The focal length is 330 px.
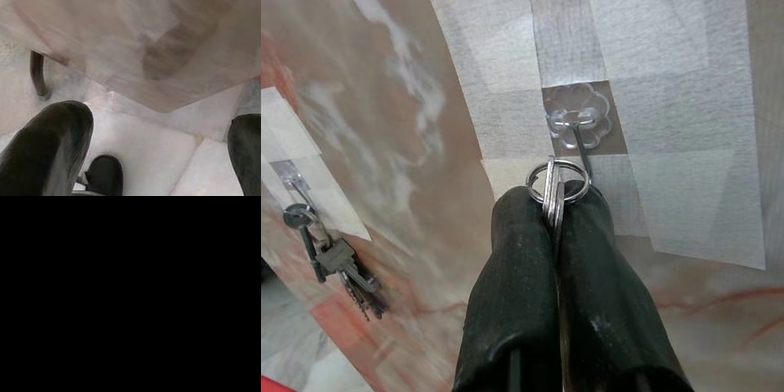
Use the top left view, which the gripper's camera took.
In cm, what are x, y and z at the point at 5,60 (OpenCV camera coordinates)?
(-24.6, -7.3, 64.2)

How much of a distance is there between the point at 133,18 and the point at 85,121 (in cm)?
6.1

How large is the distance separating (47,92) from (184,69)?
1.521 feet

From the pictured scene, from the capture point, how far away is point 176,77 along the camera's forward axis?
209 millimetres

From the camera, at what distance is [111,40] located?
0.190m

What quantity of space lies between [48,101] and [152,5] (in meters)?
0.544

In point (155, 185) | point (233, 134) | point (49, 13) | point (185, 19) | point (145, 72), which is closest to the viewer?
point (233, 134)

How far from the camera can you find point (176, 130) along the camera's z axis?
637mm

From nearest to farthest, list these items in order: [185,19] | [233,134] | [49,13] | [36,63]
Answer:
[233,134], [185,19], [49,13], [36,63]

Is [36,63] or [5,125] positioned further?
[5,125]

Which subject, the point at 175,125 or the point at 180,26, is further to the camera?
the point at 175,125

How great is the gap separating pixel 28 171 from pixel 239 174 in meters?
0.065

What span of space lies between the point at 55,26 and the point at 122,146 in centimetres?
44.2

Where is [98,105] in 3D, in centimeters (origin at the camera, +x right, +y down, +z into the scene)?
(-6.2, 1.4, 63.9)

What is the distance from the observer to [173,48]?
0.162 meters

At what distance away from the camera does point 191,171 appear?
0.634 metres

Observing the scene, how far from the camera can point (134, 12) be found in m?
0.138

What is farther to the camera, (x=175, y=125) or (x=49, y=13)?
(x=175, y=125)

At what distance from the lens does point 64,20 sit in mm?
195

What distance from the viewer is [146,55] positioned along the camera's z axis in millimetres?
188

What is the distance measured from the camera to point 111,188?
0.594 m

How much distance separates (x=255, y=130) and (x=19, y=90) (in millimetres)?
606

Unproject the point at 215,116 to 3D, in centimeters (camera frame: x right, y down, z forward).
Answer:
(16.4, 3.7, 63.8)
